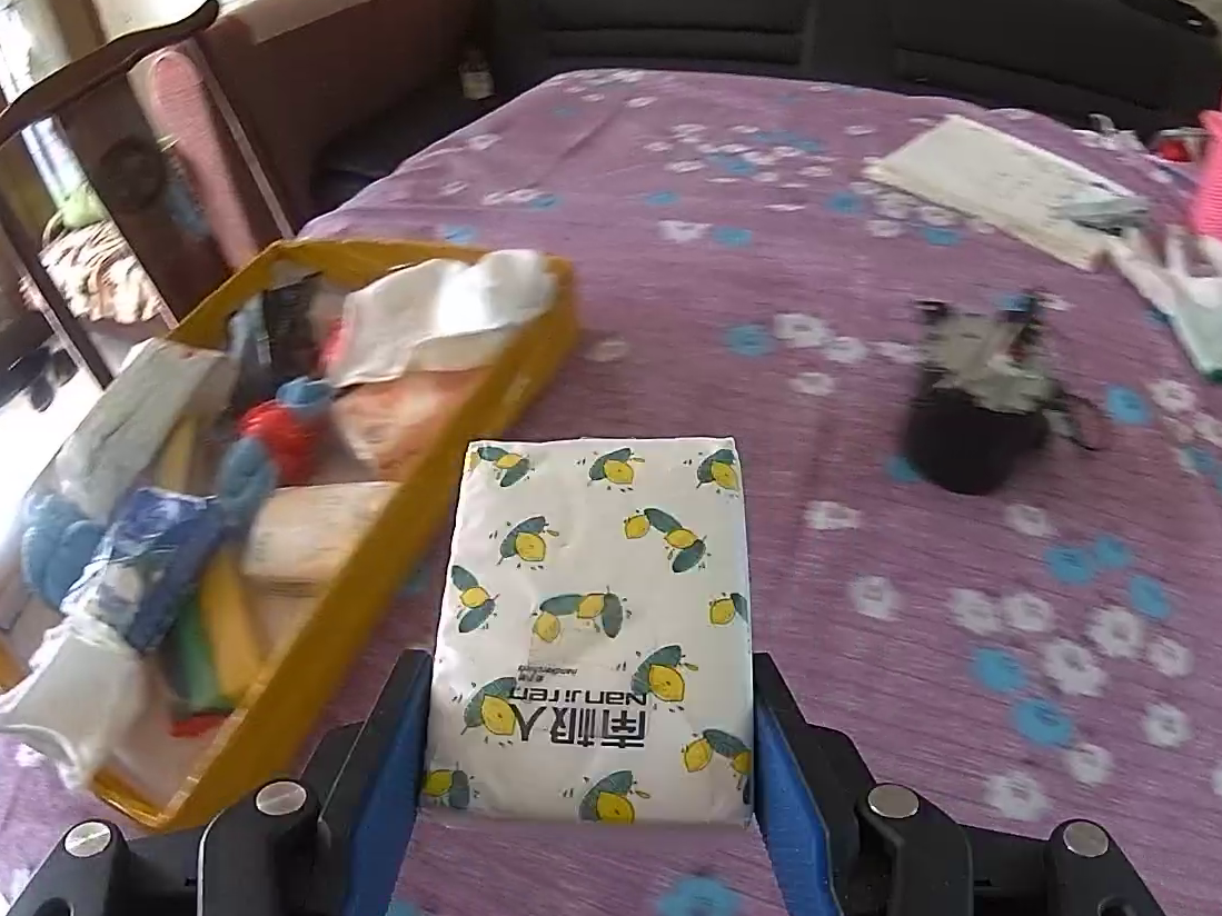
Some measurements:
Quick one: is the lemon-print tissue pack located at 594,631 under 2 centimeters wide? No
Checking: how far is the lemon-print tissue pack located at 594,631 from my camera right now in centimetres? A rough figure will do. 11 centimeters
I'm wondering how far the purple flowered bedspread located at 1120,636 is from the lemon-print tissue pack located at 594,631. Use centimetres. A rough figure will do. 23 centimeters
